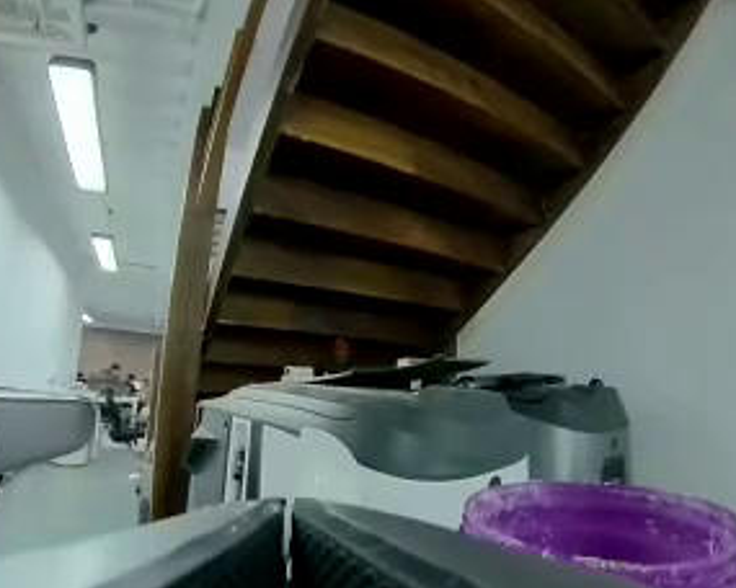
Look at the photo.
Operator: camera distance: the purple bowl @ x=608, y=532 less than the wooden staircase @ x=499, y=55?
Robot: yes
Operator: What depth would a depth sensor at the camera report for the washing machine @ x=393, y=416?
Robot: 0.55 metres
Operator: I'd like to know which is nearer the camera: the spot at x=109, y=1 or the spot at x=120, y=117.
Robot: the spot at x=109, y=1
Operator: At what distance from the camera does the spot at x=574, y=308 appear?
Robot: 1.47 metres
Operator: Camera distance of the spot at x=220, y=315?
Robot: 1.47 metres
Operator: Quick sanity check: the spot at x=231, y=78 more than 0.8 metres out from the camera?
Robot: yes
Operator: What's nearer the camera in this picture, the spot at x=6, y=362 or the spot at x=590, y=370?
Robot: the spot at x=590, y=370
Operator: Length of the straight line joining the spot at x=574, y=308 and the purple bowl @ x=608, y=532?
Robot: 1.37 metres
